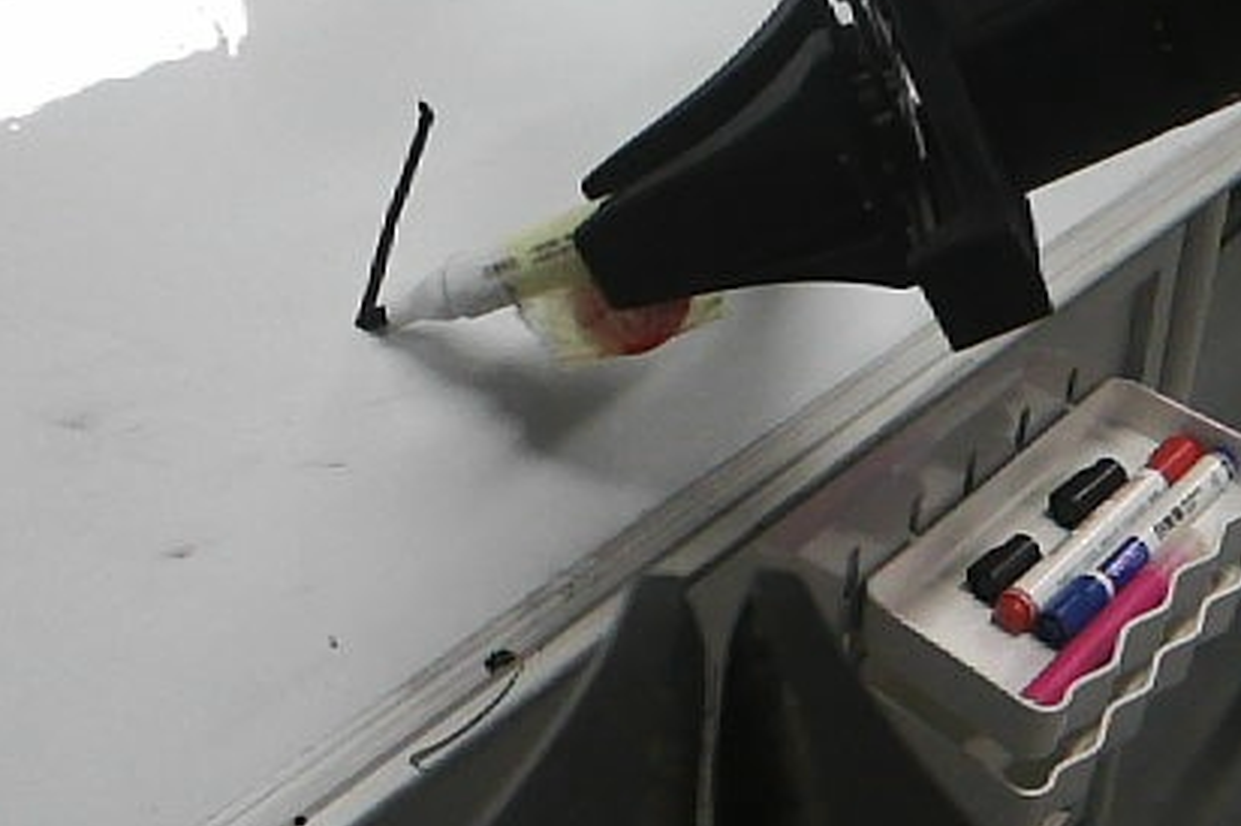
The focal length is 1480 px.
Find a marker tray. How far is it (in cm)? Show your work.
Location: (950, 673)
Opposite edges: (965, 500), (1177, 680)
Size in pixels = √((1177 - 965)² + (680 - 500)²) = 278 px
Actual size ≈ 10.9 cm
Distance from the camera = focal length · actual size / size in pixels = 1480 · 10.9 / 278 = 58.0 cm
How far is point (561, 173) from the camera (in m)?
0.391
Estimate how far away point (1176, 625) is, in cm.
60.0
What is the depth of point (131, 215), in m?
0.324
